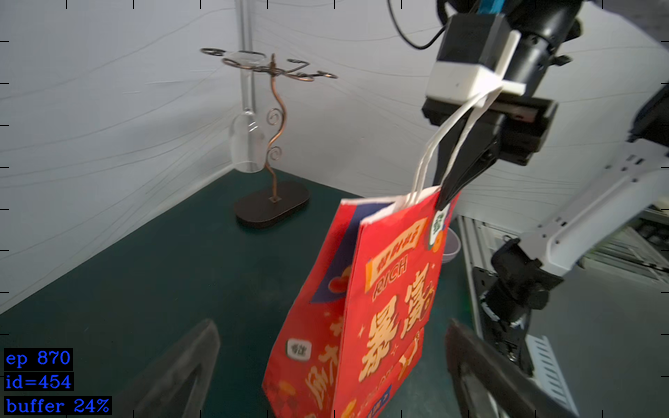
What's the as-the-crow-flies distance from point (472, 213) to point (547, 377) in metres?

Just about 0.409 metres.

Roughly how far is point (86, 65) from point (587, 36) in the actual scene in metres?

My estimate is 0.917 metres.

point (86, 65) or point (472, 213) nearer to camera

Point (86, 65), by the look of it.

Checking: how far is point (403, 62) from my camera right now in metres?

I'd say 0.583 metres.

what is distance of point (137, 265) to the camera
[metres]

That's 0.443 metres.

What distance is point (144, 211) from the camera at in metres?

0.541 metres.

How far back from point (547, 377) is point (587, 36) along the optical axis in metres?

Just about 0.079 metres.

